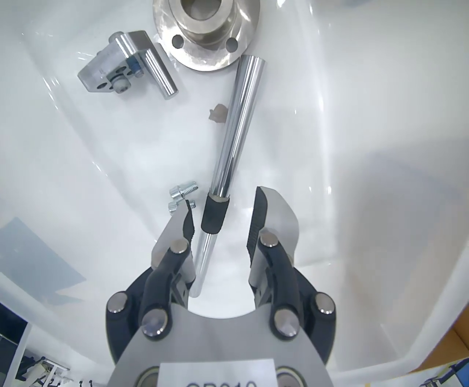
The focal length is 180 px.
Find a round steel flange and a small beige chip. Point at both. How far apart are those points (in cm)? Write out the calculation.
Round steel flange: at (207, 30), depth: about 8.9 cm
Small beige chip: at (218, 111), depth: about 12.1 cm
Difference in the image plane: about 3.2 cm
Depth difference = 12.1 - 8.9 = 3.2 cm
Total distance = sqrt(difference in the image plane^2 + depth difference^2) = sqrt(3.2^2 + 3.2^2) = 4.5 cm
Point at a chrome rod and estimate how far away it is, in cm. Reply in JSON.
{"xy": [237, 121], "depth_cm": 11.4}
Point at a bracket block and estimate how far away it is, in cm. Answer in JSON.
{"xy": [125, 69], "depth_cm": 9.3}
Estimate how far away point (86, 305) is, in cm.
25.5
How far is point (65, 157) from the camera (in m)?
0.139
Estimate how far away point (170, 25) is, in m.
0.093
